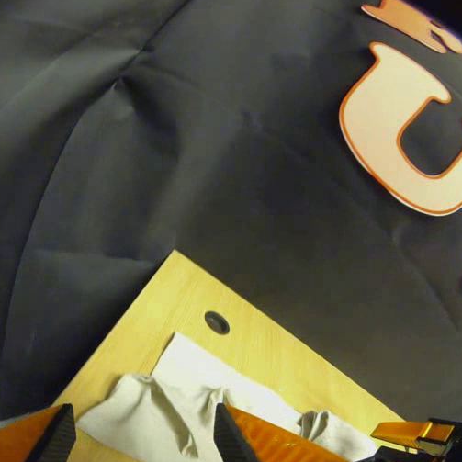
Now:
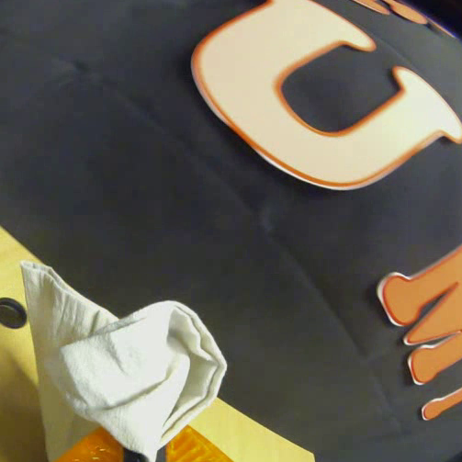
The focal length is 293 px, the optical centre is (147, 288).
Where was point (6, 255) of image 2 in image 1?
[194, 276]
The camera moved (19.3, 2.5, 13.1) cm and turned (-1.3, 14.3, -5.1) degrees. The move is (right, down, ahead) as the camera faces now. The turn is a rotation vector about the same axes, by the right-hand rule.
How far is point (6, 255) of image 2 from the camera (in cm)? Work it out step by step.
In image 1: (194, 276)
Lens distortion: too large to triangulate
Depth: about 48.4 cm
